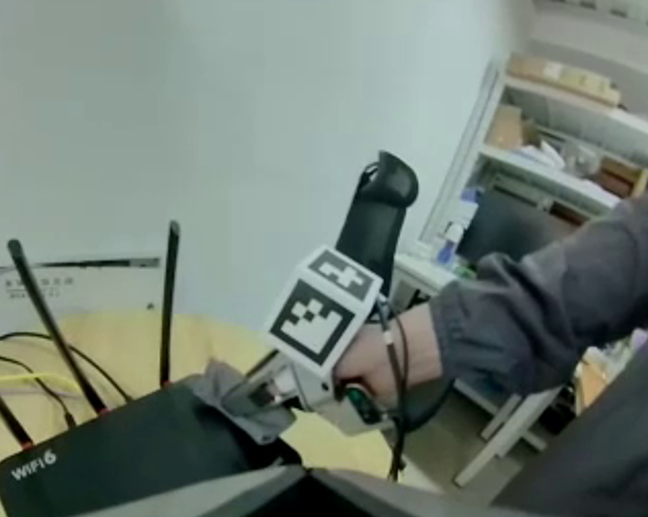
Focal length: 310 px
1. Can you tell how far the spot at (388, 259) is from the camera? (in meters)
1.24
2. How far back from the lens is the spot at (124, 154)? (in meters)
0.42
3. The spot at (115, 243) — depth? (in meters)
0.45
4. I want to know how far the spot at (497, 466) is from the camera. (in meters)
1.35
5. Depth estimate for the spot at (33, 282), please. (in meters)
0.17
